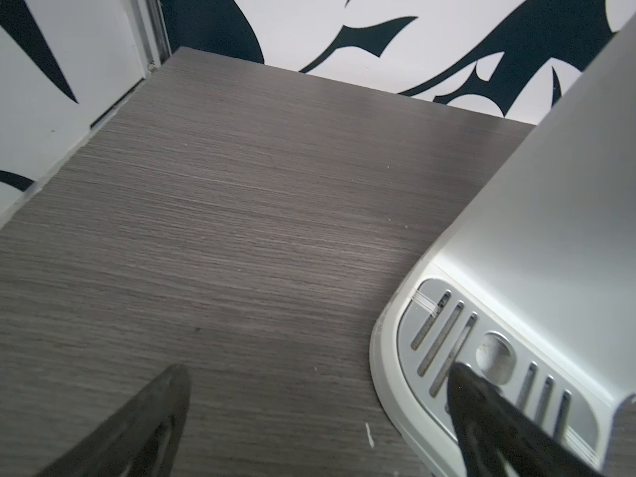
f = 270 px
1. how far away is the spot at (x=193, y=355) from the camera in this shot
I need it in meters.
0.145
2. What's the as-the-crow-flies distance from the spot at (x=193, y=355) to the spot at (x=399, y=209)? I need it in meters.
0.190
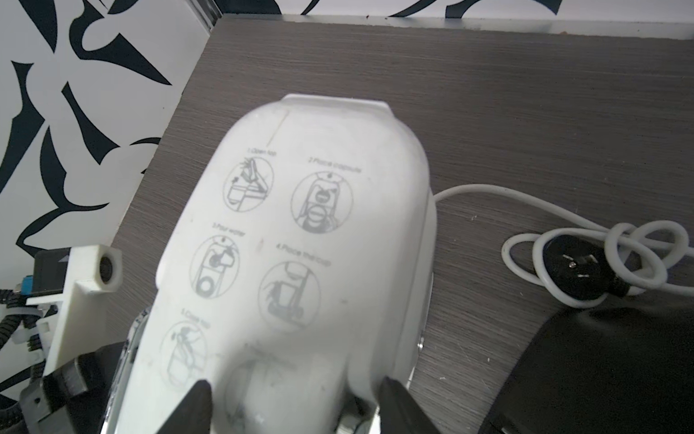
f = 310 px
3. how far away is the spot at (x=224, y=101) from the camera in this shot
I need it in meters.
0.472
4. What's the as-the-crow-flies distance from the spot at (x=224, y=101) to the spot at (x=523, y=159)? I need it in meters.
0.416
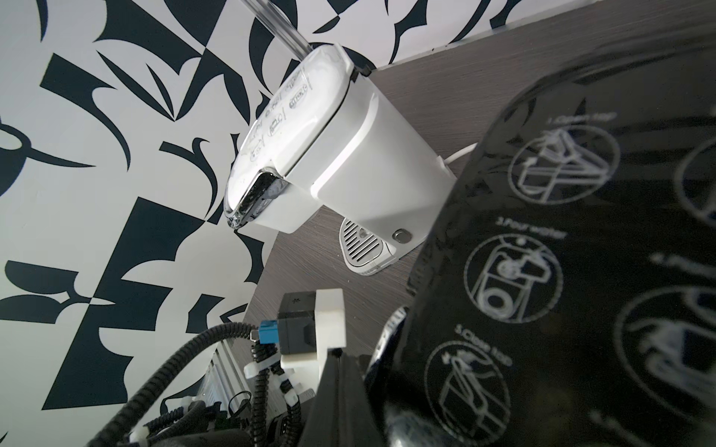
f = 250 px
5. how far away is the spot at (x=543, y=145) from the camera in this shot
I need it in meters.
0.078
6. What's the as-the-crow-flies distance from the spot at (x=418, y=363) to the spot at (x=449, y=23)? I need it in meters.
0.535
